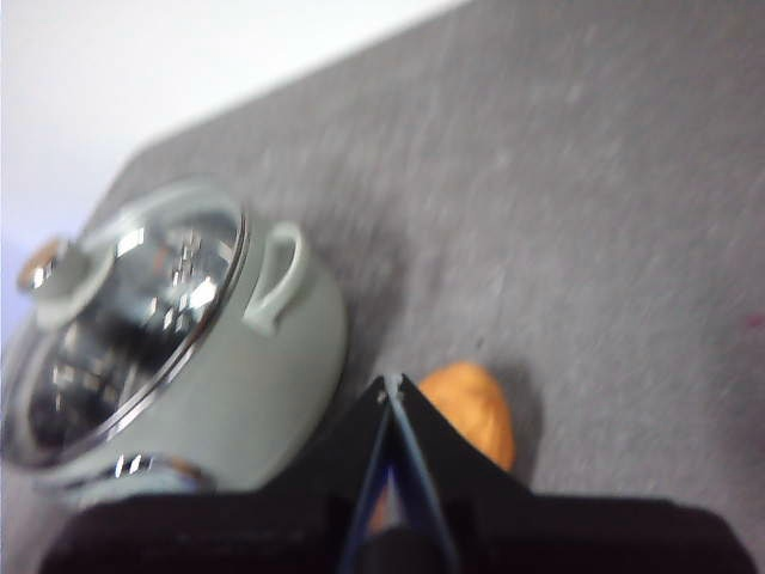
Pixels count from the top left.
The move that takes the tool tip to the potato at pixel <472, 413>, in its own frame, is 4.4 centimeters right, 9.7 centimeters down and 13.1 centimeters forward.
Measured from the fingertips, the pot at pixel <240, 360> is 21.3 centimeters away.
